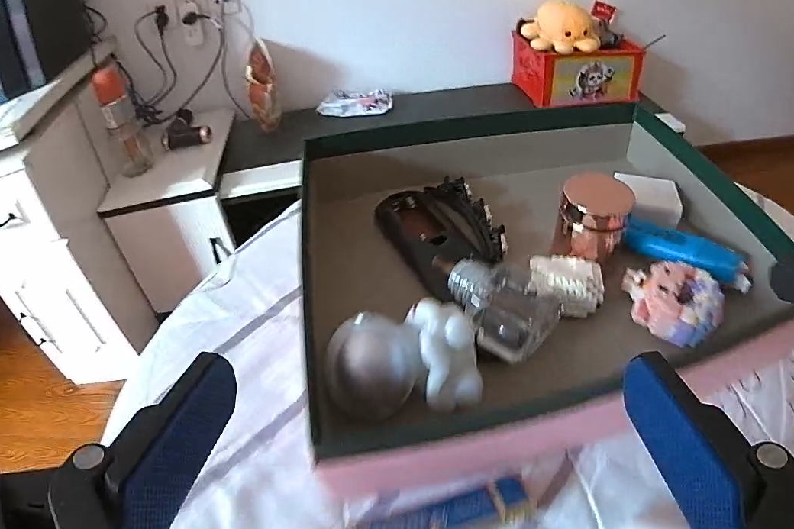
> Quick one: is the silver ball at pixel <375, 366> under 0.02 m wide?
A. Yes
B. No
B
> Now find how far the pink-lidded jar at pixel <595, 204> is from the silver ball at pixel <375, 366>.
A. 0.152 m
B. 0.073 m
A
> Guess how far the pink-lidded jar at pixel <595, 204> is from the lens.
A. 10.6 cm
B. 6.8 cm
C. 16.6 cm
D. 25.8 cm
D
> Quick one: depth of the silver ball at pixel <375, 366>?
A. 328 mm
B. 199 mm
B
